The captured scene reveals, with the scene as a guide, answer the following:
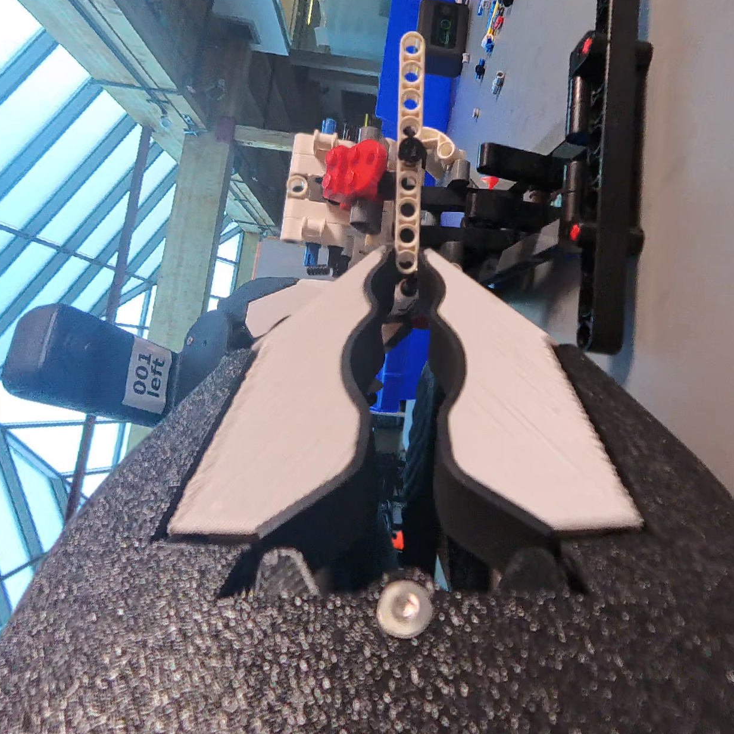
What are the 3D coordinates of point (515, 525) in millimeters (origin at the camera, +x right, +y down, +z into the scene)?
(21, 21, 68)

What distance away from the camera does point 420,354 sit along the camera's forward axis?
53.6 cm

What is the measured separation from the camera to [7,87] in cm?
452.7

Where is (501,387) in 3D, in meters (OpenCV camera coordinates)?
(0.025, 0.003, 0.085)

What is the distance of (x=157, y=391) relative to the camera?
28.8cm

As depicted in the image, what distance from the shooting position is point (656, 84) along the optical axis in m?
0.100

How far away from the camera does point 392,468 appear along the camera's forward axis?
1.627 m

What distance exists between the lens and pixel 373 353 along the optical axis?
106 mm

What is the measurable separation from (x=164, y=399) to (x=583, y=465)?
26.5 cm

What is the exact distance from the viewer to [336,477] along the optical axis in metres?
0.073

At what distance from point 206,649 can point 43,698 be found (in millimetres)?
17

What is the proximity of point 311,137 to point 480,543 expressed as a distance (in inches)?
5.50

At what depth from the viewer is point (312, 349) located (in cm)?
9.7

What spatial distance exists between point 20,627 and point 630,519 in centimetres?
7.5

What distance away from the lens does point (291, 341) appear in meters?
0.099

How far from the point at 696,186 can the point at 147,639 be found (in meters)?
0.112

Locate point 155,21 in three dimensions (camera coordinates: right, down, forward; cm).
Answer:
(-210.4, -349.2, 460.1)
